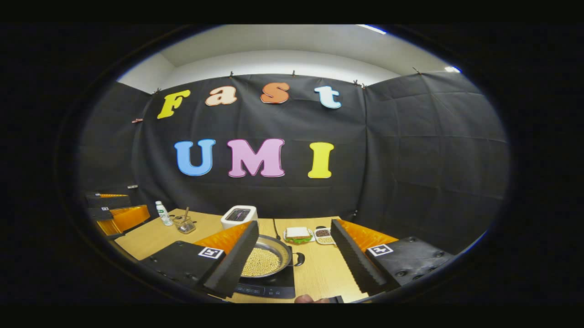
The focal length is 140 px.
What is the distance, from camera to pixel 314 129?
2.681ft

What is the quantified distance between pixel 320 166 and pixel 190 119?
3.368 ft

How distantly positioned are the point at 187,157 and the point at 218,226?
23.27 inches

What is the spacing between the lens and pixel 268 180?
854 mm

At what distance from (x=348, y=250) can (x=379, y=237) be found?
31mm

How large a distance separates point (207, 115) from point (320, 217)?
1160mm

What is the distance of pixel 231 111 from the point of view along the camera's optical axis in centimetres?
74.3

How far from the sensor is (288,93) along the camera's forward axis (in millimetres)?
752

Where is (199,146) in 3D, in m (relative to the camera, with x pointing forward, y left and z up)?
(0.762, 0.642, 0.223)

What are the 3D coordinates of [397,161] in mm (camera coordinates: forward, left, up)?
(658, -656, 99)

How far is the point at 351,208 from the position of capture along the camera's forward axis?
962 mm

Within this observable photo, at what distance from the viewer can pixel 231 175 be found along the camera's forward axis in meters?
0.825

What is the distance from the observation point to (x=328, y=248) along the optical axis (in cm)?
50.1

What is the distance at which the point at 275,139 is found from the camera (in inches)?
31.77

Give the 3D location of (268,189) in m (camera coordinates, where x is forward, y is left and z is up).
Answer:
(0.863, 0.153, -0.103)

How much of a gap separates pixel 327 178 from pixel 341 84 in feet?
2.750

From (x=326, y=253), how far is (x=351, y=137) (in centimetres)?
80.7

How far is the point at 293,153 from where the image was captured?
0.835 metres
